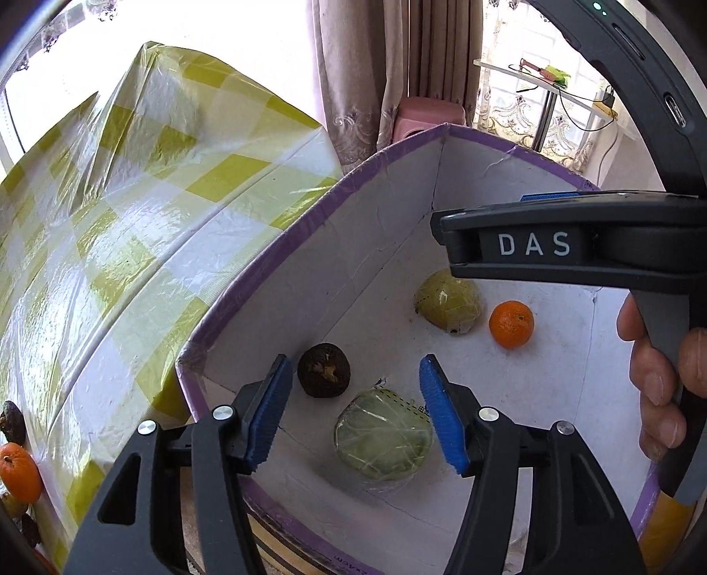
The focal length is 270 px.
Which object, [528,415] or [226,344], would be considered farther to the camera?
[528,415]

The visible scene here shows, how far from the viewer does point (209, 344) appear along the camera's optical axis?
111mm

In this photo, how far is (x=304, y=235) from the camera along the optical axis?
148 mm

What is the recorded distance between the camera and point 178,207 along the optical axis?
0.555ft

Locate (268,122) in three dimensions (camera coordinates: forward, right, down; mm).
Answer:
(204, -78, -155)

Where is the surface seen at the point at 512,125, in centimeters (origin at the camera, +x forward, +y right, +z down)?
(122.7, 96.2, -102.6)

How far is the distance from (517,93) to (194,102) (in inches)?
66.53

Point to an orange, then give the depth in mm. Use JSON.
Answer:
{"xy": [511, 323], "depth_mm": 192}

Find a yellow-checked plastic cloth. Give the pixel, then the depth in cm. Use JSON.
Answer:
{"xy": [132, 212], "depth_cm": 17.7}

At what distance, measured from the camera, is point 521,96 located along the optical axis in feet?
3.398

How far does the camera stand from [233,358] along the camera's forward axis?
13.2 centimetres

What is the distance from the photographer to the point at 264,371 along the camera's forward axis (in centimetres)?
16.7

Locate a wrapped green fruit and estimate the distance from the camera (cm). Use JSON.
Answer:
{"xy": [383, 435], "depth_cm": 14.5}

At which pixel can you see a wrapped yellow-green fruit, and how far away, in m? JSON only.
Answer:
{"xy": [449, 304], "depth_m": 0.212}

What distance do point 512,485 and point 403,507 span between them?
147 mm

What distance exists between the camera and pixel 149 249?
14.6 cm

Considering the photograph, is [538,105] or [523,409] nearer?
[523,409]

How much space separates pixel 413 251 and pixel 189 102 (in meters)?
0.288

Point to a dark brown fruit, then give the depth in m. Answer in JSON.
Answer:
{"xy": [323, 369], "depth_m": 0.187}

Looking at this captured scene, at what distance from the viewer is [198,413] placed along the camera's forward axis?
8.6cm

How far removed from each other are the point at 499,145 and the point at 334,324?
236mm
